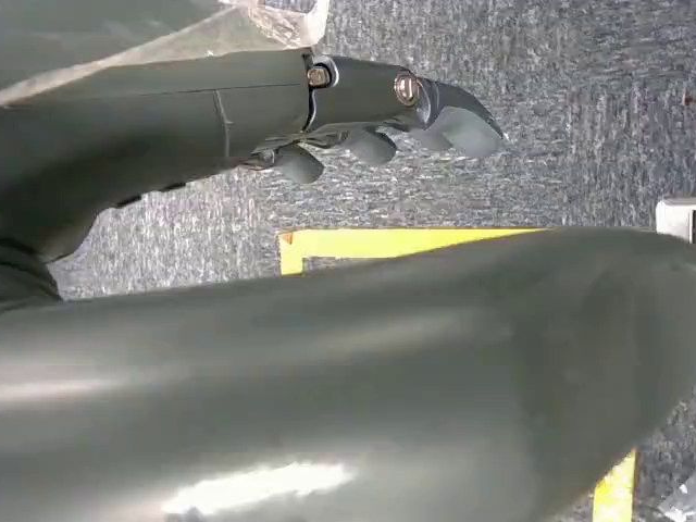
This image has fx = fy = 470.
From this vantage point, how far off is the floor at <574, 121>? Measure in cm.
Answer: 56 cm
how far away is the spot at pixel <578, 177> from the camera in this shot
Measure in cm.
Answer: 57 cm
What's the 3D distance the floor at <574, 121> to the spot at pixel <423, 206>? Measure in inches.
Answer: 9 in
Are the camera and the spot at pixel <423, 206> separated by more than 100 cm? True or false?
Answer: False
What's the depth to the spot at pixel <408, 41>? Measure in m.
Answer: 0.66 m
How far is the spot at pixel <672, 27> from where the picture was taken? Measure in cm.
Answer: 51 cm
